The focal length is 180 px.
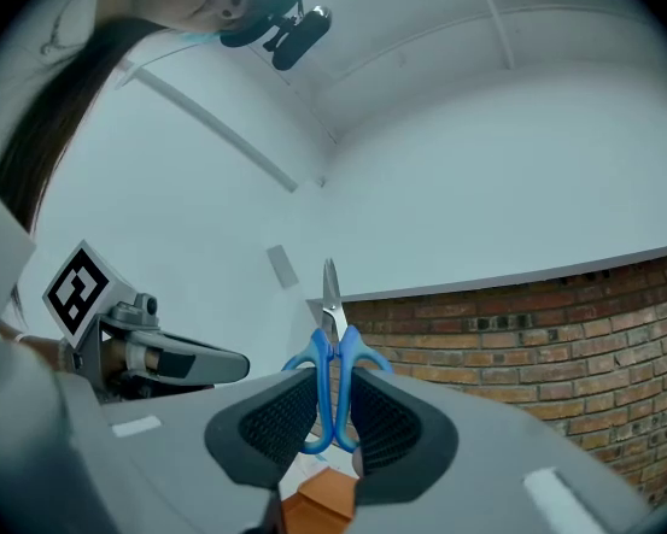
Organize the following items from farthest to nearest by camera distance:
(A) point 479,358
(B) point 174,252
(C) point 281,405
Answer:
(B) point 174,252 → (A) point 479,358 → (C) point 281,405

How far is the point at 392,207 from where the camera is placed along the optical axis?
0.801m

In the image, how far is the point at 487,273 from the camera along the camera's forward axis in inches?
17.14

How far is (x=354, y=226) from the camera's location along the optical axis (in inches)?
36.01

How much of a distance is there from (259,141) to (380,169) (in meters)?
0.796

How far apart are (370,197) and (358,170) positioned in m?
0.344

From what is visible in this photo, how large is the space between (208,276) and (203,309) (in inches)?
5.82

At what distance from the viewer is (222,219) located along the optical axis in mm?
836

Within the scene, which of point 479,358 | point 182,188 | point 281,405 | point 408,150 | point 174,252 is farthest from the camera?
point 408,150

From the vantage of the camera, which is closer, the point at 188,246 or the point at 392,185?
the point at 188,246

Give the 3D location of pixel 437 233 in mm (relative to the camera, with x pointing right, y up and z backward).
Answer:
(377, 128, -603)

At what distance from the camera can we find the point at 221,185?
2.822 ft

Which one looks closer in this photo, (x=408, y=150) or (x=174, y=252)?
(x=174, y=252)

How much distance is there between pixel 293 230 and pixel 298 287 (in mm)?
306

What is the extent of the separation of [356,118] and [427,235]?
1628 mm

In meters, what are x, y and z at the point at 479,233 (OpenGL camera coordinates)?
(0.480, 0.119, -0.498)

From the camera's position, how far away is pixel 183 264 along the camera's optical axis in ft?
2.178

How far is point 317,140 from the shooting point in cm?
146.8

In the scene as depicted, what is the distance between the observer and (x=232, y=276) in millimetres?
810

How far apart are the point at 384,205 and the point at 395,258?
31.5 centimetres

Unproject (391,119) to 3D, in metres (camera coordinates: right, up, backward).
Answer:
(0.465, 1.222, -1.237)

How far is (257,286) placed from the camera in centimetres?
88.9

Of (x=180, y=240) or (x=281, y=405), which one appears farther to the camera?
(x=180, y=240)
